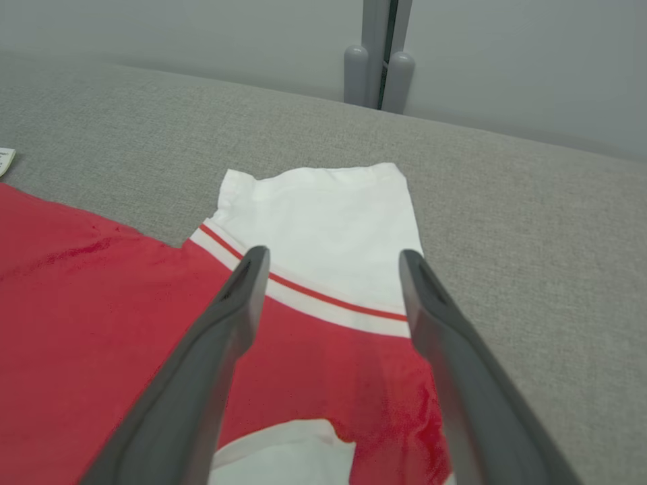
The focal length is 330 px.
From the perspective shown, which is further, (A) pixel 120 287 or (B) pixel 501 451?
(A) pixel 120 287

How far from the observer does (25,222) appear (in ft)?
0.745

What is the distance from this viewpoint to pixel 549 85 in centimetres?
44.5

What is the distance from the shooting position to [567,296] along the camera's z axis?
7.67 inches

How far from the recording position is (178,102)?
293mm

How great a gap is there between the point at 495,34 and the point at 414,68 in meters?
0.117

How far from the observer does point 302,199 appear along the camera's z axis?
225mm

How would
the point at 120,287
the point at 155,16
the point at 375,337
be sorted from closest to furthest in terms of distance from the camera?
the point at 375,337
the point at 120,287
the point at 155,16

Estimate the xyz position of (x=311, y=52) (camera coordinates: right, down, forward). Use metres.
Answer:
(-0.020, -0.303, 0.520)

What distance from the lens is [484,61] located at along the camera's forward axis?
450 mm

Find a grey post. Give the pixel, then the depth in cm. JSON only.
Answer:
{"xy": [379, 68], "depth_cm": 50.7}

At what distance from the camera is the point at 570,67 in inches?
16.32

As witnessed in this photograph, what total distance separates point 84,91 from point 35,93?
5.0cm

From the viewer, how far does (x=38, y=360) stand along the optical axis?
18.4cm

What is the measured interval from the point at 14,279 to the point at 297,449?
0.205 metres

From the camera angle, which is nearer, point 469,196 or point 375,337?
point 375,337

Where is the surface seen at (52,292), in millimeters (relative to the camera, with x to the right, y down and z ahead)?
(-166, 30, 204)

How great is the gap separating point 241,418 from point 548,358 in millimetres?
170
